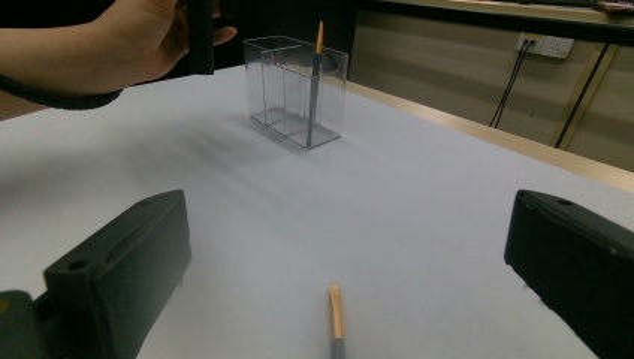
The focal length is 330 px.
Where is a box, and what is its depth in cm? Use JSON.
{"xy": [296, 90], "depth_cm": 35.5}
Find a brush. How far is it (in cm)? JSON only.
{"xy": [337, 314], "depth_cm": 19.2}
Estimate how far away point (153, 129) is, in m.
0.408
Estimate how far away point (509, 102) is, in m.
1.358
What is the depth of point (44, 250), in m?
0.238
